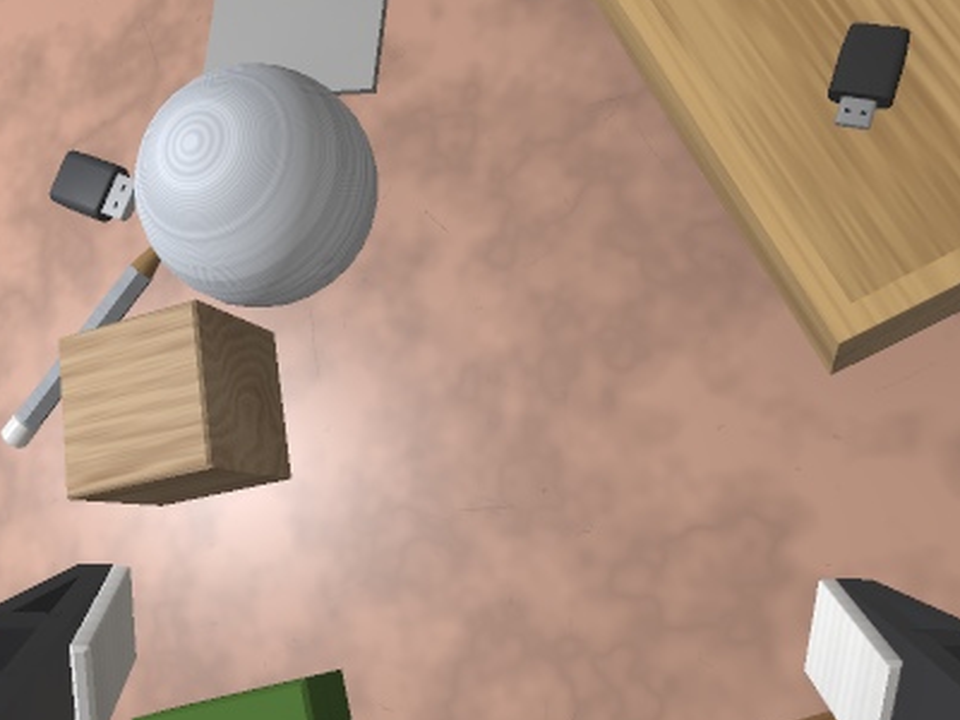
Query: in gripper frame, up/down to the plug @ (x=94, y=188)? Report lengths in inches. Format: JSON Use signs: + is up.
Result: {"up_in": 0.5}
Query: in gripper frame, up/down to the tray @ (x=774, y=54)? Report lengths in inches. Format: JSON Count up as positive.
Result: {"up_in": 2.2}
Query: in gripper frame, up/down to the point at (x=934, y=284)? Report lengths in inches. Format: JSON Count up as positive.
Result: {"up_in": 0.5}
Query: in gripper frame, up/down to the ball? Report lengths in inches. Format: JSON Count up as positive.
Result: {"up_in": 1.0}
Query: in gripper frame, up/down to the plug @ (x=867, y=73)? Report lengths in inches. Format: JSON Count up as positive.
Result: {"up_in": 2.0}
